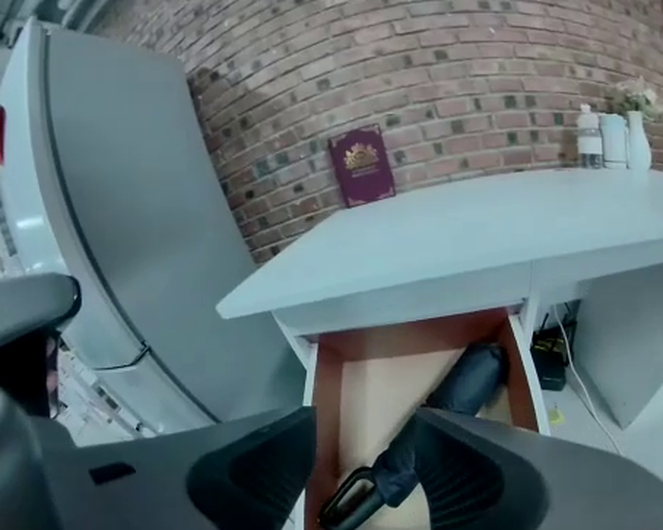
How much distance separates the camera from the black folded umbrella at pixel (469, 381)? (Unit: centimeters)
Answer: 22.1 cm
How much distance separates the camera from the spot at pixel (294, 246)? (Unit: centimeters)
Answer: 40.1 cm
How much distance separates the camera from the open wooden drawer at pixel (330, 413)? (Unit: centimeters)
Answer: 29.4 cm
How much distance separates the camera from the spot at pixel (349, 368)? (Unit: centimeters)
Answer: 36.8 cm
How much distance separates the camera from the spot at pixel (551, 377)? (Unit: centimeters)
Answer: 48.1 cm
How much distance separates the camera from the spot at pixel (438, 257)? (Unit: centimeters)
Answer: 16.6 cm
